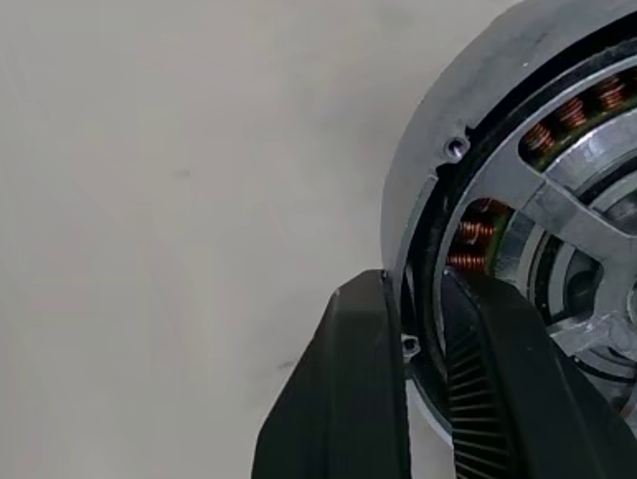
**Question:** Kindly provide the distance between the surface at (393, 420) and the surface at (548, 385). No need to be exact.
**Answer:** 17 mm

**Question:** Has the surface at (294, 415) got more than 100 mm of space between it and the camera?
[a] Yes [b] No
**Answer:** [b] No

**Question:** Could you estimate how far the surface at (548, 385) is from the camera?
[a] 32 mm [b] 67 mm
**Answer:** [b] 67 mm

**Question:** What is the distance between the camera and the surface at (593, 132)?
[a] 467 mm [b] 266 mm [c] 86 mm [d] 151 mm
**Answer:** [c] 86 mm

